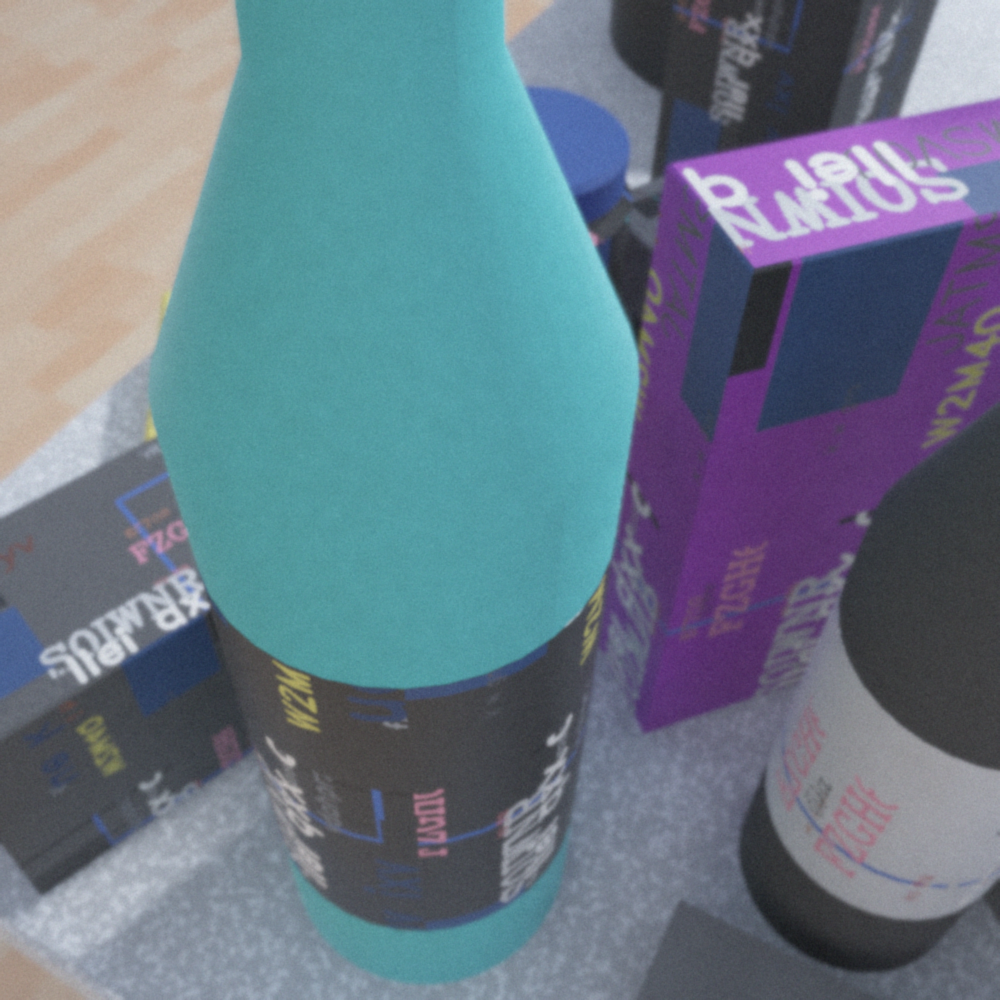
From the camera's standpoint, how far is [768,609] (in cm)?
31.1

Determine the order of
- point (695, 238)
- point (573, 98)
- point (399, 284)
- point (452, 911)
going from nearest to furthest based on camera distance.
point (399, 284) → point (695, 238) → point (452, 911) → point (573, 98)

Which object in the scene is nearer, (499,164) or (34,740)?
(499,164)

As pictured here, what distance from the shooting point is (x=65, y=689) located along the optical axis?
0.872ft

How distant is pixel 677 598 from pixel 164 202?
5.104 feet

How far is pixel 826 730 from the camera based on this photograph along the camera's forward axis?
243mm

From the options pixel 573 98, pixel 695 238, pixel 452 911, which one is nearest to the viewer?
pixel 695 238

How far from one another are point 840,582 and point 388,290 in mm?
212

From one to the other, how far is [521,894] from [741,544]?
0.10 metres

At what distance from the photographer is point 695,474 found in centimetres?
25.6

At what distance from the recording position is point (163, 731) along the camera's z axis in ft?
0.98

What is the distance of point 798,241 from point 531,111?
0.283ft

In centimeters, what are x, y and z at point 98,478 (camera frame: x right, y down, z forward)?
(-10.9, -0.6, 30.8)

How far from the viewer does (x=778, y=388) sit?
0.24 meters

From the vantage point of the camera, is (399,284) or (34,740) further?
(34,740)

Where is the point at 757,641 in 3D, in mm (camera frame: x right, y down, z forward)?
(73, 40, 323)

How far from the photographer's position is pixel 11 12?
2.02 m

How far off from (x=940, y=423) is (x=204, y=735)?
209 mm

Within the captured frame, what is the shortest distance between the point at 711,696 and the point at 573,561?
0.587 ft

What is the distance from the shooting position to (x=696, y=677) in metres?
0.33

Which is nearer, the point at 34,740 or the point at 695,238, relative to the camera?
the point at 695,238

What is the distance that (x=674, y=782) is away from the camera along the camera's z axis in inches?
13.15

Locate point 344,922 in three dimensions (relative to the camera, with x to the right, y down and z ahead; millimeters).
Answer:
(-38, 102, 275)
